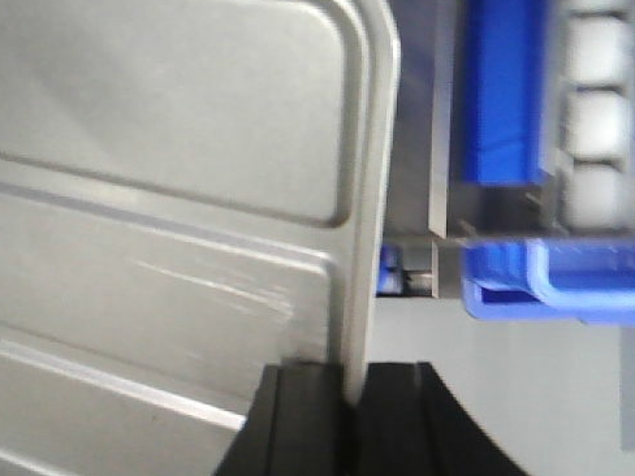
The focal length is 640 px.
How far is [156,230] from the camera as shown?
0.137m

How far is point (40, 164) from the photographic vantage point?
14.8 cm

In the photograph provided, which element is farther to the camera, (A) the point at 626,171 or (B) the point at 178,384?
(A) the point at 626,171

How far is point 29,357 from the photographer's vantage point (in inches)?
6.24

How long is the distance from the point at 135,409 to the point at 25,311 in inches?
1.45

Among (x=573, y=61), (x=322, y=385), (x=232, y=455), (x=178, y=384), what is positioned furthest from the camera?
(x=573, y=61)

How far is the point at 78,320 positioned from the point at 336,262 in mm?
66

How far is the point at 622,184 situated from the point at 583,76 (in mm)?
53

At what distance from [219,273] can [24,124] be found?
58 millimetres

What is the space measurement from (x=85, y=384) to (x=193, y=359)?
0.099 ft

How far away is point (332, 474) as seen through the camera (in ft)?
0.272

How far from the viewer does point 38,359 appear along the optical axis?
15.7 cm

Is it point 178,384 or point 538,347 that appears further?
point 538,347

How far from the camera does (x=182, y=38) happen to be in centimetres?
12.8

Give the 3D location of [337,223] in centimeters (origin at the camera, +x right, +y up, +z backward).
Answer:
(0.4, 0.3, -12.5)

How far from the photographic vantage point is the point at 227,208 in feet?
0.430

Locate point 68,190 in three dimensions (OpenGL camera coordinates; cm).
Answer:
(-5.6, 1.1, -14.6)

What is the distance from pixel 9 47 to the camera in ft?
0.471

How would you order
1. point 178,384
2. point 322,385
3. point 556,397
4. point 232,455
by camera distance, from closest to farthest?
point 232,455, point 322,385, point 178,384, point 556,397

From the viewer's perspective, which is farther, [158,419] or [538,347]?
[538,347]

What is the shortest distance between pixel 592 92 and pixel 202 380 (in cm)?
22.9

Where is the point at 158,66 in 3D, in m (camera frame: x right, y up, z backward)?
(-0.032, 0.034, -0.130)

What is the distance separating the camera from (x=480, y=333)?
0.983 metres
